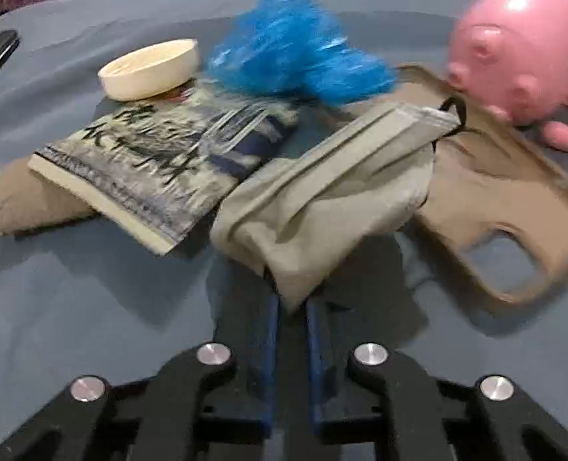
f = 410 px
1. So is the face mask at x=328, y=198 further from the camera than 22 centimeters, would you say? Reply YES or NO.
NO.
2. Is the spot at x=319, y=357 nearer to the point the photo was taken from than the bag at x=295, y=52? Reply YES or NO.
YES.
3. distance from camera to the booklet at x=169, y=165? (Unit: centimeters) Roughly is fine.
Maybe 15 centimeters.
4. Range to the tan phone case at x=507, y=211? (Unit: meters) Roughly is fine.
0.16 meters.
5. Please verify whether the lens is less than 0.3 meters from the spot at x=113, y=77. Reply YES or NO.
YES.
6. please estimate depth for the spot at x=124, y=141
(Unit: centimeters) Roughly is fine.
Estimated at 17 centimeters.
